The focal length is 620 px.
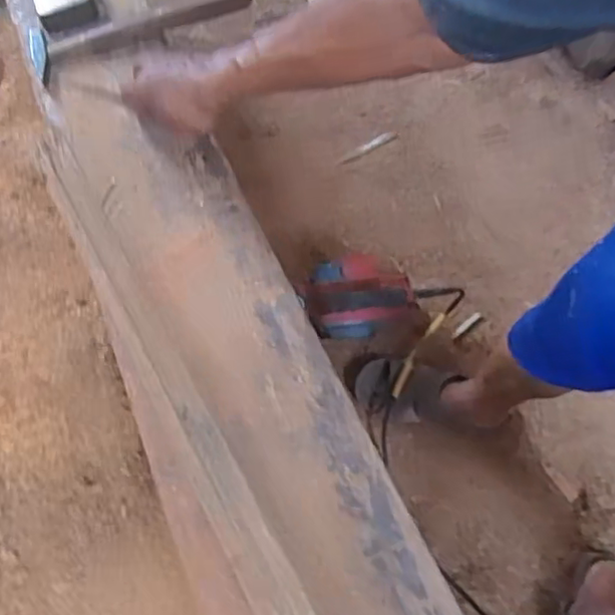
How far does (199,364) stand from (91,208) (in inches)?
6.68

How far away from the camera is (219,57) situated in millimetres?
563

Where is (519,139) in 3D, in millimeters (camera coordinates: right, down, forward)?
(474, -390, 1491)

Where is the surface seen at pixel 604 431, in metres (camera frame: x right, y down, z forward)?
(0.508, 0.211, 1.216)

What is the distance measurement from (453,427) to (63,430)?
759 mm

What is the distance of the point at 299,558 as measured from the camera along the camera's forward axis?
491 mm

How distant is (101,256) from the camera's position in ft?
1.596

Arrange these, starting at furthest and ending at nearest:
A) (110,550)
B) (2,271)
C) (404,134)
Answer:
1. (404,134)
2. (2,271)
3. (110,550)

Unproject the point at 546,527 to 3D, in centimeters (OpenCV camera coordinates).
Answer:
(38.7, 36.1, 115.9)

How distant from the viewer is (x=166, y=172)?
25.73 inches

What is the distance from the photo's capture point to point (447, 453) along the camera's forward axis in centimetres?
120.3

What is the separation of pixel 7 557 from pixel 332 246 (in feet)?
3.047

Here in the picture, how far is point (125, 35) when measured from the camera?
2.344 ft

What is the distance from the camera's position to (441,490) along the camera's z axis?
3.851 feet

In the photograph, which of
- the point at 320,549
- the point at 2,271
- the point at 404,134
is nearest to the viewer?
the point at 320,549

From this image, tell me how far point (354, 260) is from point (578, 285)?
0.564 m

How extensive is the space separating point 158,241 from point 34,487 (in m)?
0.290

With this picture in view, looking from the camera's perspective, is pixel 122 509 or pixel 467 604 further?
pixel 467 604

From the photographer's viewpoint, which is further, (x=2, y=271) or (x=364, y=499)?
(x=2, y=271)

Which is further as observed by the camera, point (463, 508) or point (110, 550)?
point (463, 508)

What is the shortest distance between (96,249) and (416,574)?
0.343 metres

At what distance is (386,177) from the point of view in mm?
1404

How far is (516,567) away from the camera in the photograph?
3.696 ft
